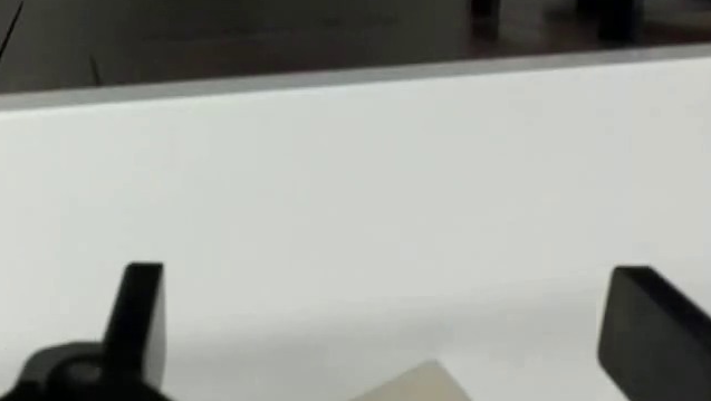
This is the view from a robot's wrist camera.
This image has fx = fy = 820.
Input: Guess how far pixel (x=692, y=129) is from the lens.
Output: That's 0.387 meters.
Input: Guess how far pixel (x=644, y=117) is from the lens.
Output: That's 0.378 meters.
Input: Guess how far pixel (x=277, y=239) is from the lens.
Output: That's 0.343 meters.
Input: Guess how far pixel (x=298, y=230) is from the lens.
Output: That's 0.344 meters.
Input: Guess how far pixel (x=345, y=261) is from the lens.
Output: That's 0.356 meters.
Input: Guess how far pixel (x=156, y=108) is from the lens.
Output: That's 0.311 meters.
